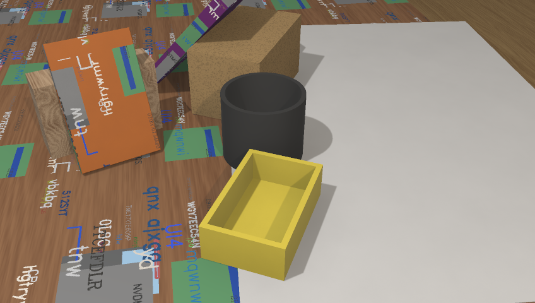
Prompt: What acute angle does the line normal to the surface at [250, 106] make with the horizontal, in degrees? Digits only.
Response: 0

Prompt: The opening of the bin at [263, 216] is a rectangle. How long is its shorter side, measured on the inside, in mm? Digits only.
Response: 57

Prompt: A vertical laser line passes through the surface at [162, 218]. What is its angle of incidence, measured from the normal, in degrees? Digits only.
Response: 0

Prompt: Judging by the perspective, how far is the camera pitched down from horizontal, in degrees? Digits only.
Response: 36

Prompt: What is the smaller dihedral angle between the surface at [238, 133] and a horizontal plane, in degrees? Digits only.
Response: 90

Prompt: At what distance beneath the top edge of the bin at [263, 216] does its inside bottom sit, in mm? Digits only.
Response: 28

